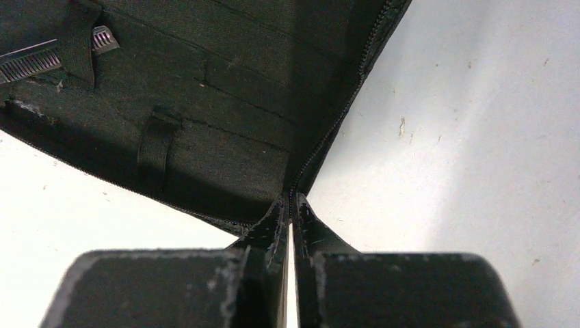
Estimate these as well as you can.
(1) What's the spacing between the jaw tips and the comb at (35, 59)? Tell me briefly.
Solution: 14.3 cm, roughly.
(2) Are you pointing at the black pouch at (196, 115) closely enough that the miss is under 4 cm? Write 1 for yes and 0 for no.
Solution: 0
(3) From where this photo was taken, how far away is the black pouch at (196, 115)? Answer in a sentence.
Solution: I'd estimate 14.7 cm.
